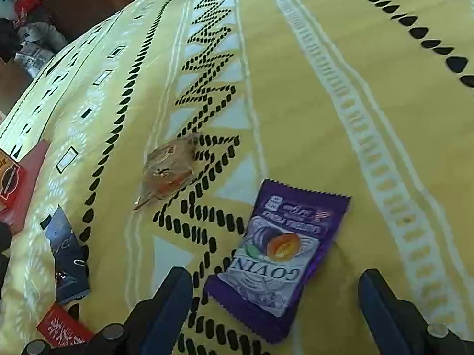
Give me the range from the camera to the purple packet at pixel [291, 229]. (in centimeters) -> 14.7 cm
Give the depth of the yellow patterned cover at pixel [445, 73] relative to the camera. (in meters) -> 0.165 m
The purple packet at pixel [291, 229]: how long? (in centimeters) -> 7.5 cm
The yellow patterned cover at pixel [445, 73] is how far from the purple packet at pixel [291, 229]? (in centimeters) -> 15.0 cm
